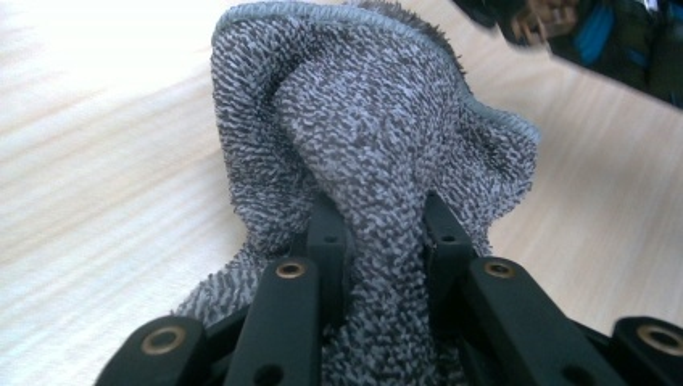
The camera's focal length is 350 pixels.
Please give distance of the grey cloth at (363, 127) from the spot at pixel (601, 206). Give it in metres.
0.198 m

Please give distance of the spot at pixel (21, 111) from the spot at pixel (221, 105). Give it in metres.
0.107 m

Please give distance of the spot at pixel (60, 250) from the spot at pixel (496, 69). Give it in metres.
0.260 m

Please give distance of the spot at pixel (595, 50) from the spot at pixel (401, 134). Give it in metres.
0.070 m

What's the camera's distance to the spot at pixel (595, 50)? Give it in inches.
4.1 in

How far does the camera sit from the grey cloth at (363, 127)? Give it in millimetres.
82 mm

